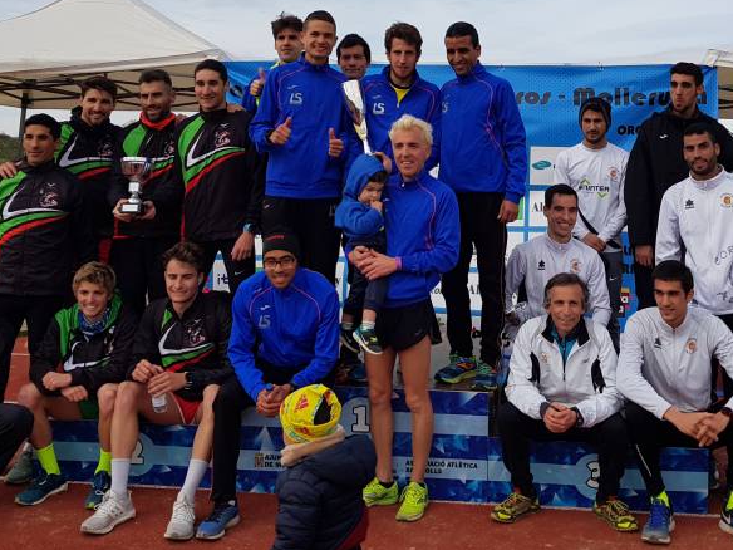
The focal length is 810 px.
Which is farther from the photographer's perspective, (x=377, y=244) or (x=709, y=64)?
(x=709, y=64)

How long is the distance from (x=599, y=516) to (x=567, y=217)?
5.58 ft

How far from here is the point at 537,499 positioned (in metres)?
4.35

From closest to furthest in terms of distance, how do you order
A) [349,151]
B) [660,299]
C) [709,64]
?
[660,299]
[349,151]
[709,64]

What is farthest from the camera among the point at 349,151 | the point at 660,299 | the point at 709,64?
the point at 709,64

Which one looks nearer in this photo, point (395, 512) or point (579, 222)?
point (395, 512)

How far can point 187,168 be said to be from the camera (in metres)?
4.87

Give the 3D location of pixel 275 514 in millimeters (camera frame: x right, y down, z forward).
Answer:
(-480, 1266, 4300)

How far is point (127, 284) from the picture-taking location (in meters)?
5.09

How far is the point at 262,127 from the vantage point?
4.63m

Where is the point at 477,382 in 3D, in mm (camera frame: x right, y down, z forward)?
(653, 629, 4714)

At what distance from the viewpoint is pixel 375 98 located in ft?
15.2

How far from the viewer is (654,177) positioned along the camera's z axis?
480 centimetres

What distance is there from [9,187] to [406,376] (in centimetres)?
267

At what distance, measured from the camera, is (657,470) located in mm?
4073

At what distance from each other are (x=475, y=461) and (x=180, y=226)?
229 cm

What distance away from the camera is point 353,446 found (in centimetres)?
270

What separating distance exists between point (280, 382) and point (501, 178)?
5.72ft

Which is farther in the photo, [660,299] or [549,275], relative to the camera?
[549,275]

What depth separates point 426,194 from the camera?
4.17 meters

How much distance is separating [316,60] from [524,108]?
10.3ft

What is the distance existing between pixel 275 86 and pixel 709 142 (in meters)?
2.45

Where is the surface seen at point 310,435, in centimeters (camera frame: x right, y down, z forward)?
(-19, 54, 272)
